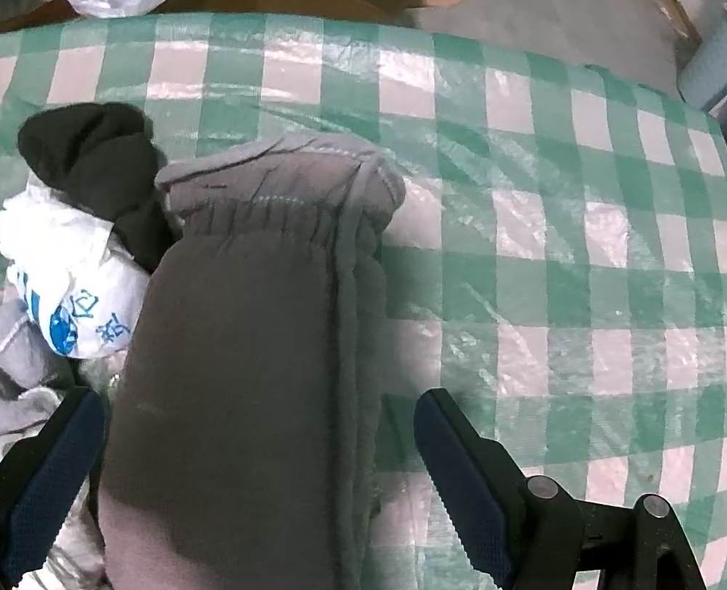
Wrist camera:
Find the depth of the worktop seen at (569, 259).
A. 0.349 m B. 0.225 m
B
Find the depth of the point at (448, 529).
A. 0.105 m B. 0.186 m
B
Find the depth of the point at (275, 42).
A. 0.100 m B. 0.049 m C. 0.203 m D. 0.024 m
C
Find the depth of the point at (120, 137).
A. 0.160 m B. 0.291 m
A
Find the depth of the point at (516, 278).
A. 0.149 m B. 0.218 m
B
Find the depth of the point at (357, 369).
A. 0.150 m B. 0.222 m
A
